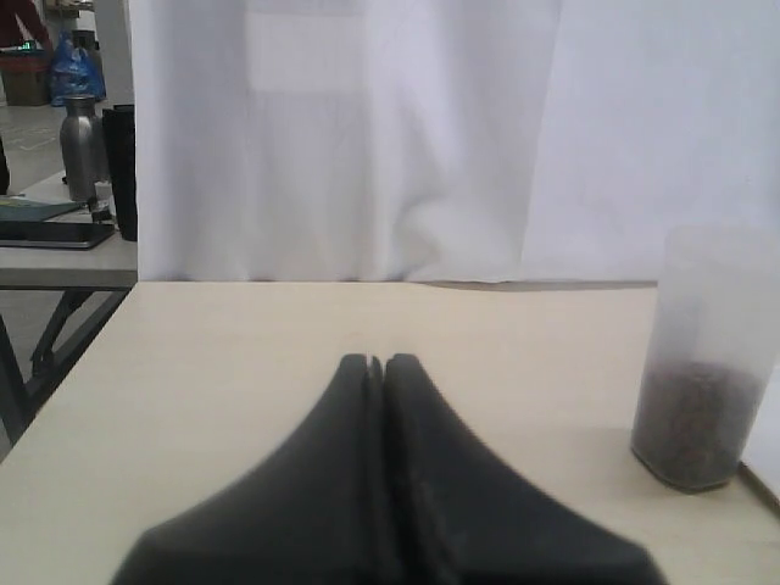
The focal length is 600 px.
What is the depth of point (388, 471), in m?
0.099
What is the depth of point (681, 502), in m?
0.384
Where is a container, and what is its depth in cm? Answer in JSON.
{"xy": [716, 328], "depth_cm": 34.4}
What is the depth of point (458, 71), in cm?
58.8
